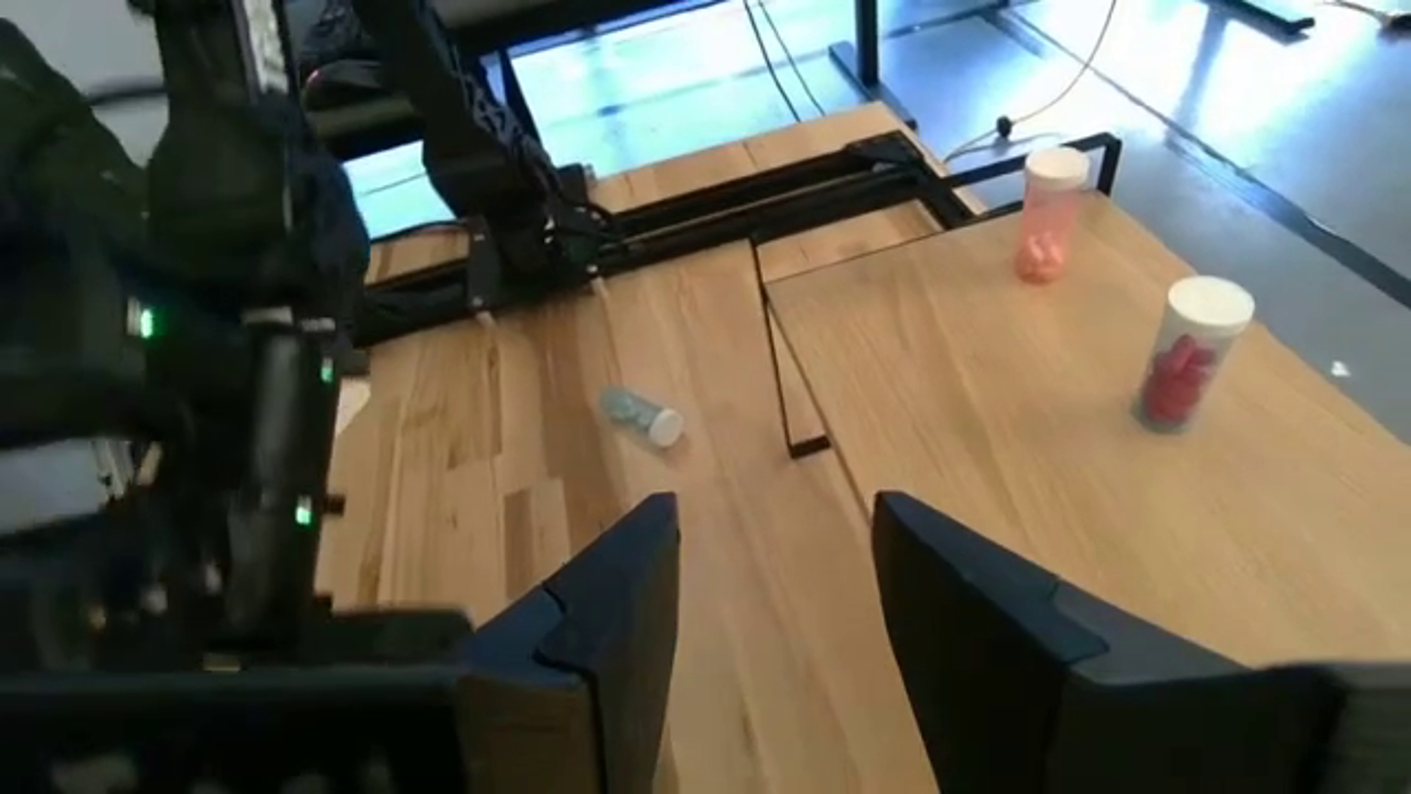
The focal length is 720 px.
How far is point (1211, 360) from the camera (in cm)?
25.6
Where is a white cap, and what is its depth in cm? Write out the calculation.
Location: (1054, 166)
Opposite edges: (1026, 169), (1088, 169)
Span in the image = 1088 - 1026 = 62 px
True span ≈ 2.6 cm
Depth = focal length × true span / span in the image = 720 × 2.6 / 62 = 30.2 cm
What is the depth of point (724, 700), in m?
0.387
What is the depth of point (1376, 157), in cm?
185.1
